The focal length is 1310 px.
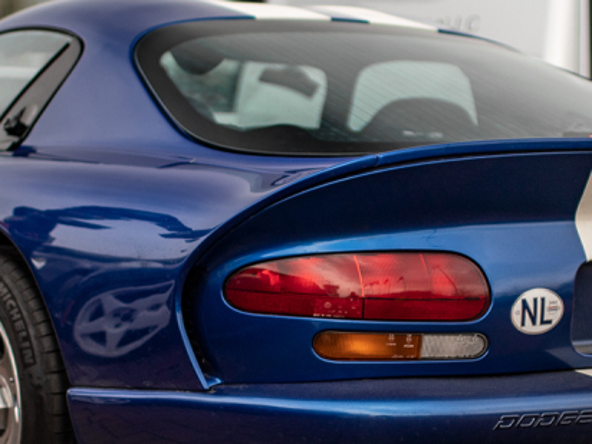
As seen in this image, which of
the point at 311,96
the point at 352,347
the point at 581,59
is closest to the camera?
the point at 352,347

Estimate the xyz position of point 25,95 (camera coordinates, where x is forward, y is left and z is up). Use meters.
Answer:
(3.23, 0.66, 0.31)

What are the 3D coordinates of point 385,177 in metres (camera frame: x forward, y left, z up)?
(2.28, -0.16, 0.08)

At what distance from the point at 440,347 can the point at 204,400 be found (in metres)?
0.43

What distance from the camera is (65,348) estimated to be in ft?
8.38

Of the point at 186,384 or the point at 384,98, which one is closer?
the point at 186,384

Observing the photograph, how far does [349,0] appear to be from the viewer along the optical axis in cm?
740

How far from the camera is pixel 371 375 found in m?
2.30

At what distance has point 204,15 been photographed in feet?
10.6

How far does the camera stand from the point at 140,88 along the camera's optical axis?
2.91 m

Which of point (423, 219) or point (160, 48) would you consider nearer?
point (423, 219)

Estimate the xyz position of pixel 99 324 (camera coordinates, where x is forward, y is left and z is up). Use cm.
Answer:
(248, 37, -19)

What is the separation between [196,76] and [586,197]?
3.18 ft

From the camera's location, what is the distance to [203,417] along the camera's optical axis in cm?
234

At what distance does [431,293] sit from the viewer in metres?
2.31

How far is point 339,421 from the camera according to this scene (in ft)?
7.36

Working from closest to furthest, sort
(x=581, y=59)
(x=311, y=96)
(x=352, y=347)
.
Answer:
(x=352, y=347), (x=311, y=96), (x=581, y=59)

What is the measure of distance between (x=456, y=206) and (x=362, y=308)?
255mm

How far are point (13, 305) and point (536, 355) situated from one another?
3.53ft

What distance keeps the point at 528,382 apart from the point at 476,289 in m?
0.20

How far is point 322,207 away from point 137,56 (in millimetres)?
876

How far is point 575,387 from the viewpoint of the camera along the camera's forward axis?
2.37 metres
